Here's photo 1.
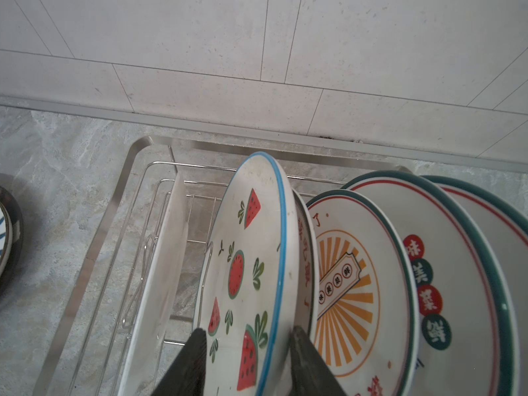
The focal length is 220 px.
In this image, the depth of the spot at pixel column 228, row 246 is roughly 0.202 meters.
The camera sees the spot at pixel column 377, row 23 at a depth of 0.292 meters.
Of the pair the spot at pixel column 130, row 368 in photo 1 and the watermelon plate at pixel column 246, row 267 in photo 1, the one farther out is the watermelon plate at pixel column 246, row 267 in photo 1.
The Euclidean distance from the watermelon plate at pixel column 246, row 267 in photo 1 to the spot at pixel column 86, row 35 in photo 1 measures 0.390 meters.
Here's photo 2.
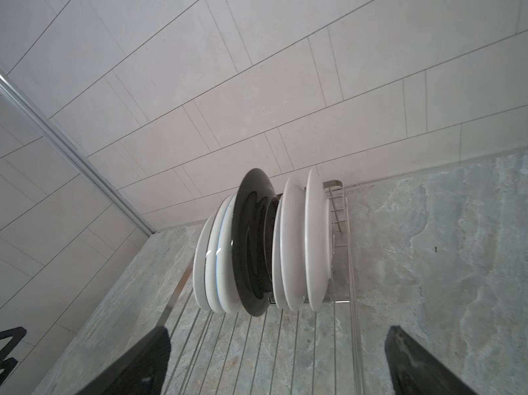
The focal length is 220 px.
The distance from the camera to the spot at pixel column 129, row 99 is 0.618 meters.
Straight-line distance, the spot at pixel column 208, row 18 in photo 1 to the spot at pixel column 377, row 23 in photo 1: 0.204 meters.
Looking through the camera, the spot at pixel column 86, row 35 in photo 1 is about 0.312 meters away.
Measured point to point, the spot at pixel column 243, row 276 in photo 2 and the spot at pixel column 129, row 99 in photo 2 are 0.575 meters apart.
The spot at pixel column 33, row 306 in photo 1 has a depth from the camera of 0.244 meters.
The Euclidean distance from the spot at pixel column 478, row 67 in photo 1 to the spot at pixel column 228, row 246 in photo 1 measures 0.384 meters.
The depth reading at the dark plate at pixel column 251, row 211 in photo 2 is 0.316 meters.
